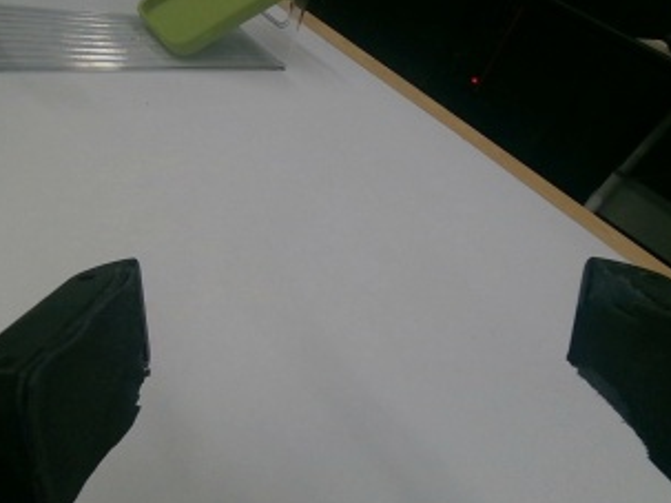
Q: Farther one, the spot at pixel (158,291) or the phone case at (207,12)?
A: the phone case at (207,12)
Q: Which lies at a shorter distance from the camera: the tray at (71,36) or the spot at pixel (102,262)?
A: the spot at pixel (102,262)
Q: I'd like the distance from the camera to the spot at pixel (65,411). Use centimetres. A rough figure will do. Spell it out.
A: six centimetres
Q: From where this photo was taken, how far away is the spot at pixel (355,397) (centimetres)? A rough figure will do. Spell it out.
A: twenty-one centimetres
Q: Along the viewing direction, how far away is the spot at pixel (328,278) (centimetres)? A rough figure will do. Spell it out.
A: twenty-six centimetres
